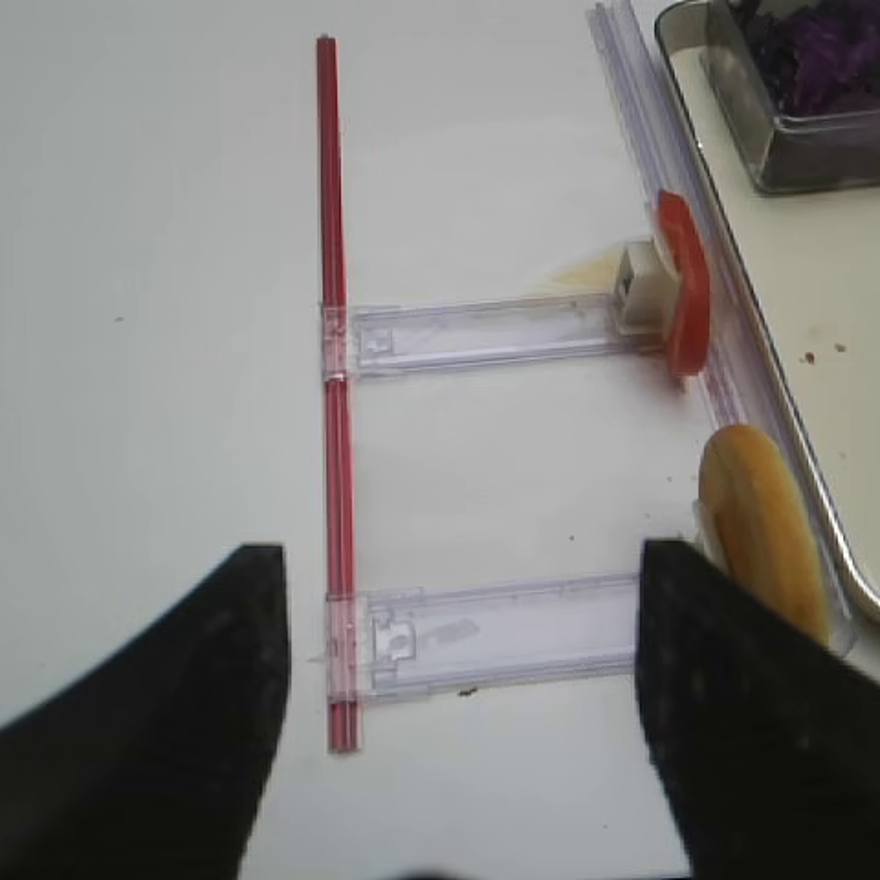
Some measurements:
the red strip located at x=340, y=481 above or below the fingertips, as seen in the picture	above
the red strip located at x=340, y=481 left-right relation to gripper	left
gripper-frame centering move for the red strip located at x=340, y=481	4.7 centimeters left; 9.7 centimeters down
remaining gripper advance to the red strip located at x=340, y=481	23.1 centimeters
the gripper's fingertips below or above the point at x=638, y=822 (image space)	above
